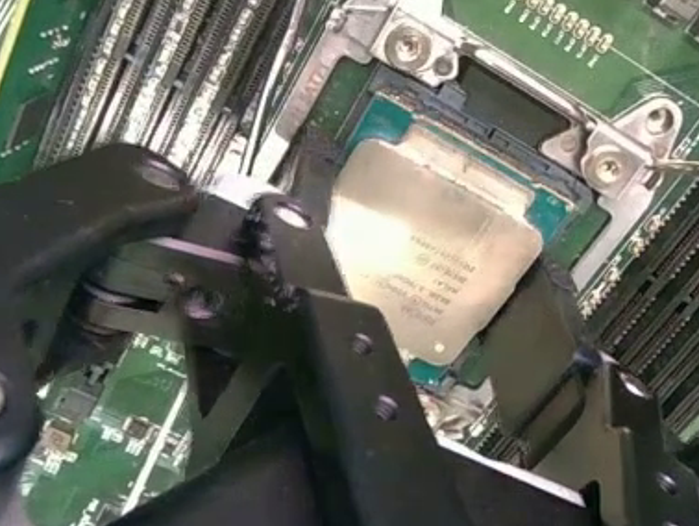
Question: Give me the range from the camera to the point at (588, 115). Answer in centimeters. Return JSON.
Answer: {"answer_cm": 14.1}

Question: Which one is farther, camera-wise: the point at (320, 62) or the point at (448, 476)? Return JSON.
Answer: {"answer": "point at (320, 62)"}

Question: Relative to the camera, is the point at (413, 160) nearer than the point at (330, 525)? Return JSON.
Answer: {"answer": false}

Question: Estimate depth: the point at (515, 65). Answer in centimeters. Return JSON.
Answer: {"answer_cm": 13.8}

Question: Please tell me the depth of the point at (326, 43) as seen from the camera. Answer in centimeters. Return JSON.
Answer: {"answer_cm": 14.1}

